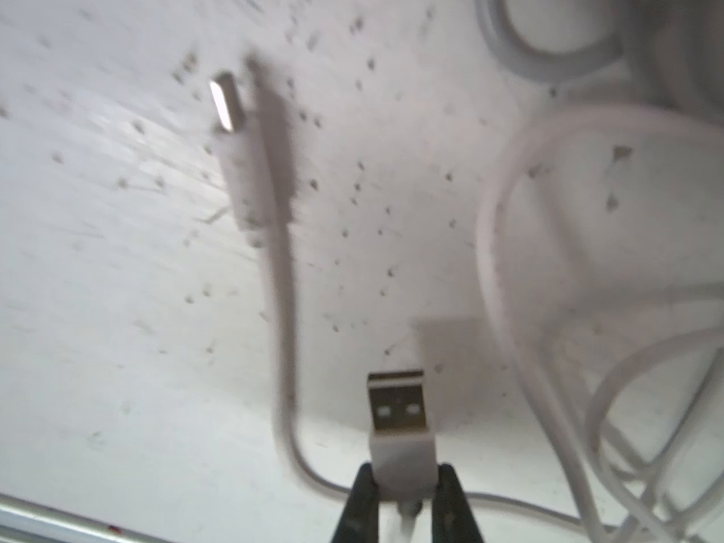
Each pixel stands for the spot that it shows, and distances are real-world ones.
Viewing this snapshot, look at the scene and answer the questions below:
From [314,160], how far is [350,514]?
66 mm

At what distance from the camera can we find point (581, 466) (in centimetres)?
10.9

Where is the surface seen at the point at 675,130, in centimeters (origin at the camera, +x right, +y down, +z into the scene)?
(6.1, -2.5, 6.7)

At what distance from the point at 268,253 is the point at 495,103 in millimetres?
56

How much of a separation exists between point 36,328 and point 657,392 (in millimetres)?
159

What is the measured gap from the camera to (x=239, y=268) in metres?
0.091

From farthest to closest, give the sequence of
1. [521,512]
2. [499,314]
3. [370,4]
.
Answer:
1. [521,512]
2. [499,314]
3. [370,4]

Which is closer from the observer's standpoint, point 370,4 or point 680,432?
point 370,4

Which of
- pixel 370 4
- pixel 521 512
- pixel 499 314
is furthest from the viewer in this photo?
pixel 521 512

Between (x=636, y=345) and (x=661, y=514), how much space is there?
6.8cm

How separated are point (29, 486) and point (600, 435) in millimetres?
171

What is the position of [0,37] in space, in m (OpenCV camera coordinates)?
(-0.064, -0.039, 0.075)

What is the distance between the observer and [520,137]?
7.3 centimetres

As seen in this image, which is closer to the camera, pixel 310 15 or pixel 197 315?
pixel 310 15

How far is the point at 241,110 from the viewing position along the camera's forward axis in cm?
7.5

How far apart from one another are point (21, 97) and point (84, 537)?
0.128 metres

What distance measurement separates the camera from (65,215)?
0.291 ft

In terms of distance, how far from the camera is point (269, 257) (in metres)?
0.089

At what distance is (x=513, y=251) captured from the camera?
0.271ft

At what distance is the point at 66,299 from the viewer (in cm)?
9.8

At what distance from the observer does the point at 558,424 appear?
0.103 meters

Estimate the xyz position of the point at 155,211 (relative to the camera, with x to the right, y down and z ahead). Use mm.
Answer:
(-43, -12, 87)

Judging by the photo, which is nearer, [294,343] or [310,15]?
[310,15]
